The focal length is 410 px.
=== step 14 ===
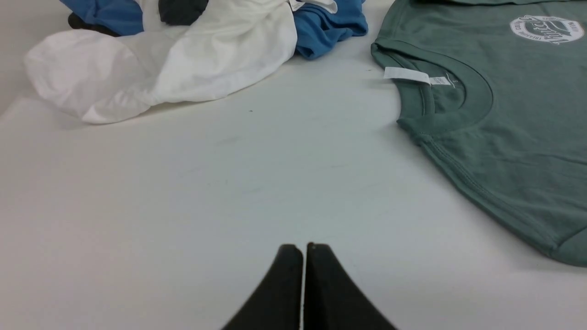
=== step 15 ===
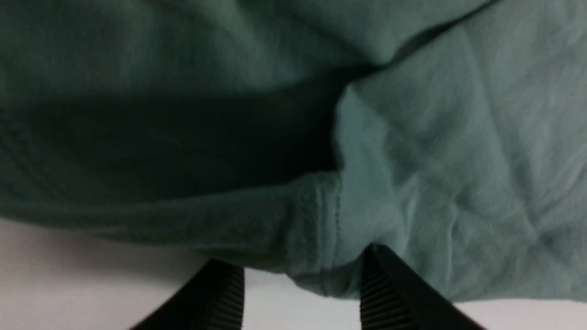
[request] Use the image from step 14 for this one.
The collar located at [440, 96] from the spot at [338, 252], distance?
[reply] 20.9 cm
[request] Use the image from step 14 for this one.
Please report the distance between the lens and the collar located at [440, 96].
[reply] 39.8 cm
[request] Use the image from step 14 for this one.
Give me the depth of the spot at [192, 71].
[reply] 42.7 cm
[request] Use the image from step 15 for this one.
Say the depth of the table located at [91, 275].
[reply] 10.1 cm
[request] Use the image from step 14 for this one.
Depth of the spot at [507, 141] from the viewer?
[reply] 33.9 cm
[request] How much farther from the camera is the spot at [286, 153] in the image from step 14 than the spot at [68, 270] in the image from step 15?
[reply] 25.5 cm
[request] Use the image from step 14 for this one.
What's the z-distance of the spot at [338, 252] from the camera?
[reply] 27.2 cm
